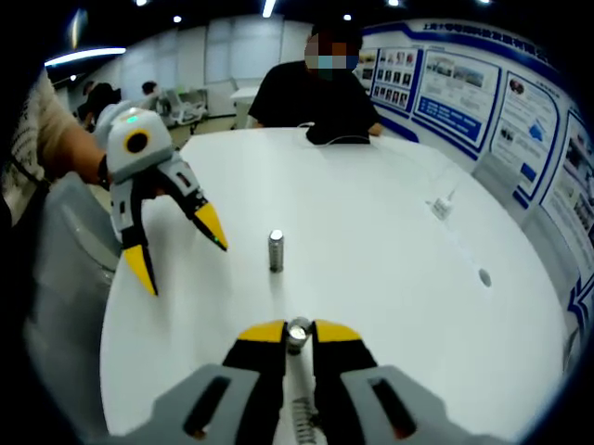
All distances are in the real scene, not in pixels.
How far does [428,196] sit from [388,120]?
9.318 feet

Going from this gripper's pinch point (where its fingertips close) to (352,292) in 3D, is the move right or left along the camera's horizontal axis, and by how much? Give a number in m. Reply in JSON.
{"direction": "right", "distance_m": 0.055}

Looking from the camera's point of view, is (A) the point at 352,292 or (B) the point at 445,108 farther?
(B) the point at 445,108

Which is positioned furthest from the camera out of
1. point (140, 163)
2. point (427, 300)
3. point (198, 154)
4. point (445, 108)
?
point (445, 108)

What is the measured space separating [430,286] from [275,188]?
0.297 metres

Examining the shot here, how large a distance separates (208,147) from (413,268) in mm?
562

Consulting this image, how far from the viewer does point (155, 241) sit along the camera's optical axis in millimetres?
229

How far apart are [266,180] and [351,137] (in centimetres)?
36.6

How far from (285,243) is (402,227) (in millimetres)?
198

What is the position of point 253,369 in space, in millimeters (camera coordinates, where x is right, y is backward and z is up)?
(-17, -58, -52)

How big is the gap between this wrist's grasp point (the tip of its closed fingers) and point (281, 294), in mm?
80

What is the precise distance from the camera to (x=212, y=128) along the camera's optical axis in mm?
3067

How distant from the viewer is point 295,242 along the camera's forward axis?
0.256m

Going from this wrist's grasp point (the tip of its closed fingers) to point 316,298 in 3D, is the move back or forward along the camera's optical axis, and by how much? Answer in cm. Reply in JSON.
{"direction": "forward", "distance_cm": 7.5}

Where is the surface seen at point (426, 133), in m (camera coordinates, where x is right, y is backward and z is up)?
(1.582, -1.859, 1.205)

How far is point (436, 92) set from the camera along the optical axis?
4.759 feet

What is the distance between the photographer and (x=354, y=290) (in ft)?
0.691

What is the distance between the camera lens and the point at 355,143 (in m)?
0.583

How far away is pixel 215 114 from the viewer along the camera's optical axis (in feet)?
11.452

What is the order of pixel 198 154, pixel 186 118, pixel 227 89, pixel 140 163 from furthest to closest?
pixel 227 89
pixel 186 118
pixel 198 154
pixel 140 163

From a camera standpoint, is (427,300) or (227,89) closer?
(427,300)

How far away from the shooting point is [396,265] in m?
0.241

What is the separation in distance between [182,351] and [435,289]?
0.313 m

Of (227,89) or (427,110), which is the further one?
(227,89)

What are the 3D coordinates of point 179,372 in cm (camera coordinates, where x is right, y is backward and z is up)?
(-11.4, -12.1, -13.6)

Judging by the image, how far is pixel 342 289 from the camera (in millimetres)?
211

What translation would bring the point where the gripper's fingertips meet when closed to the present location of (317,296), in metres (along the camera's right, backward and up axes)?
(0.015, -0.077, -0.011)
